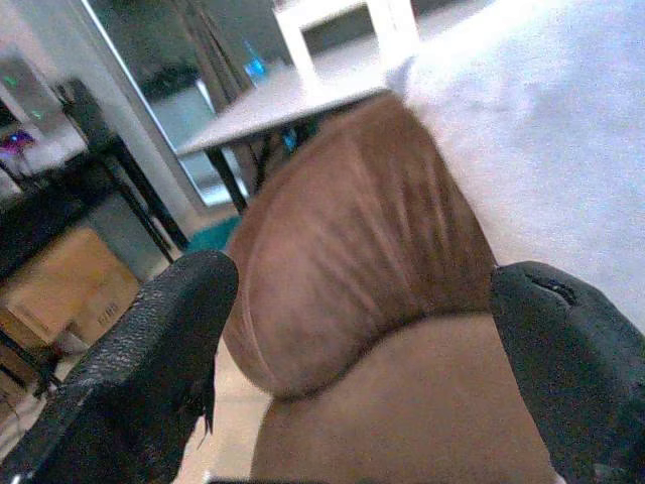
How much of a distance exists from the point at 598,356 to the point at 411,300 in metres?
0.634

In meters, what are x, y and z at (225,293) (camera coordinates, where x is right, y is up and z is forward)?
(-0.023, -0.011, 0.092)

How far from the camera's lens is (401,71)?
0.299m

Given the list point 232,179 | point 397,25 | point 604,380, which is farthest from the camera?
point 397,25

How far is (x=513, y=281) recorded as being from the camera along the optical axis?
0.297ft

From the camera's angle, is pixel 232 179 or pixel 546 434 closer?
pixel 546 434

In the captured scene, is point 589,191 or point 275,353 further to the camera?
point 275,353

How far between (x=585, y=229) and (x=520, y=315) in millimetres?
224

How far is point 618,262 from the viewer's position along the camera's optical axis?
272mm

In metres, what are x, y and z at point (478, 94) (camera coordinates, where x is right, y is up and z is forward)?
(0.097, 0.096, 0.264)

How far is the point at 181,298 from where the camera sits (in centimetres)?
7.2

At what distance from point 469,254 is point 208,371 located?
590mm

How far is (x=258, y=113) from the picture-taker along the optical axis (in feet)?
3.108

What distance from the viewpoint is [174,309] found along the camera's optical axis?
2.75 inches

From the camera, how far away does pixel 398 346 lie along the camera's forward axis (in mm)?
681

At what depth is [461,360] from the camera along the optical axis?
0.605 m

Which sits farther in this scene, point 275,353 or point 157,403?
point 275,353

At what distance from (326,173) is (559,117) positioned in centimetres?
42.3

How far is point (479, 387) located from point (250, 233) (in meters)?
0.396

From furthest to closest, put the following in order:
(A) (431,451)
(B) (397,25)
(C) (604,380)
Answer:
(B) (397,25), (A) (431,451), (C) (604,380)

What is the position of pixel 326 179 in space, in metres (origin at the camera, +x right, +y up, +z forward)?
(-0.003, 0.098, 0.643)

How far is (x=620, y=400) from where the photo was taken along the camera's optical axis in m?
0.061

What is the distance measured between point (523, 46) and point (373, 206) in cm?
40.0
